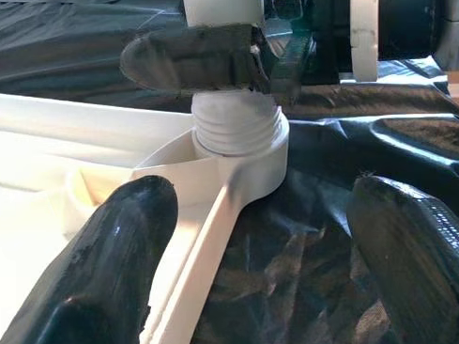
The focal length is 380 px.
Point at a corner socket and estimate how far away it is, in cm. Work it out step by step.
Position in the image: (240, 152)
Endpoints: (194, 126), (282, 120)
Size in pixels = √((282 - 194)² + (126 - 120)²) = 88 px
Actual size ≈ 4.4 cm
Distance from the camera = focal length · actual size / size in pixels = 380 · 4.4 / 88 = 19.0 cm
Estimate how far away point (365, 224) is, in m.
0.092
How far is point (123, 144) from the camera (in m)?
0.224
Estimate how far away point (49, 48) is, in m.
0.366
